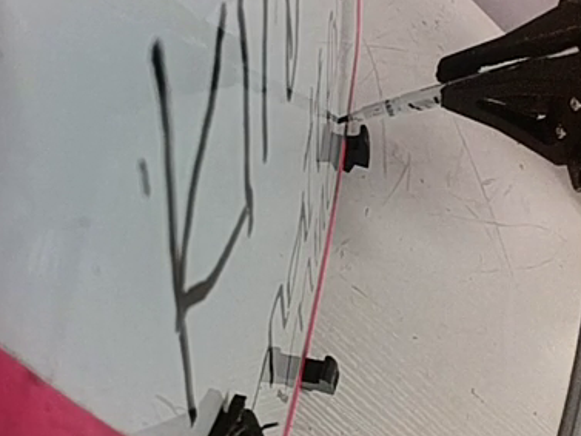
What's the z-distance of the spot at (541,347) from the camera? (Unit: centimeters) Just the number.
41.3
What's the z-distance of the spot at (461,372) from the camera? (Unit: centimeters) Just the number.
35.4
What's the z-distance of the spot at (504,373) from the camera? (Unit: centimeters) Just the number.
37.7
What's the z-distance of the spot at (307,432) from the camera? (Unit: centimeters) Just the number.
27.7
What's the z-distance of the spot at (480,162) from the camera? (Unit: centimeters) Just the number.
46.9
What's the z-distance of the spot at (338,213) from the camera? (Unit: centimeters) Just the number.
35.0
